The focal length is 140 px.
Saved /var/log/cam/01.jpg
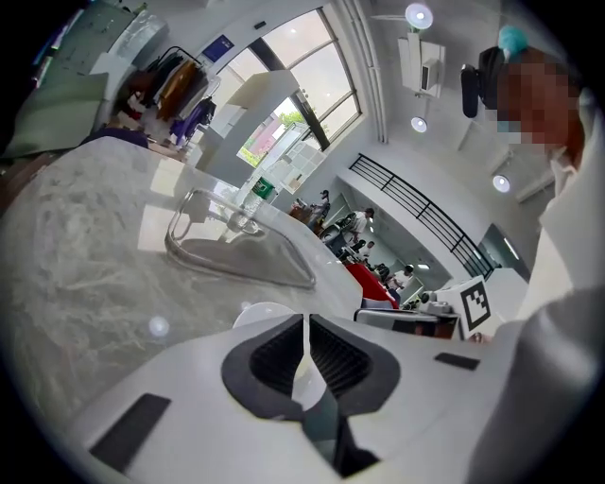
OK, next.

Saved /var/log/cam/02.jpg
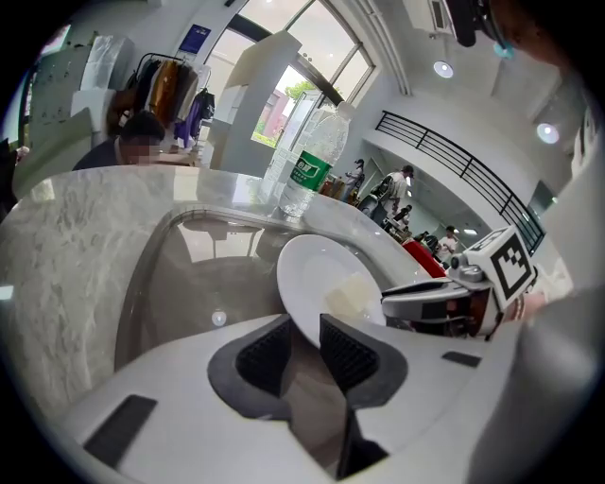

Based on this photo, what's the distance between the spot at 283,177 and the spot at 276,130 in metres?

Approximately 1.72 meters.

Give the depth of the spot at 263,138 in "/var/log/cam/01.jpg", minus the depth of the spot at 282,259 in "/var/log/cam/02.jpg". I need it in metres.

3.28 meters.

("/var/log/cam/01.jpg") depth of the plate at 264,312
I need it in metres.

Approximately 0.20 meters.

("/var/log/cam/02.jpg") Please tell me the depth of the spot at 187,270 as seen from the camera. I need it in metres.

Approximately 0.10 meters.

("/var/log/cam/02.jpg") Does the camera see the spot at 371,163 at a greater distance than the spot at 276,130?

Yes.

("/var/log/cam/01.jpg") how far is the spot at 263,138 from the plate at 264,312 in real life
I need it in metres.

Approximately 4.54 meters.

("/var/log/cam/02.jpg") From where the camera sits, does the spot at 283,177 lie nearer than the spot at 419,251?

No.

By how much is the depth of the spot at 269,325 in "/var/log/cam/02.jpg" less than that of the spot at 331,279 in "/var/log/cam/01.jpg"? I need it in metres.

0.46 meters.

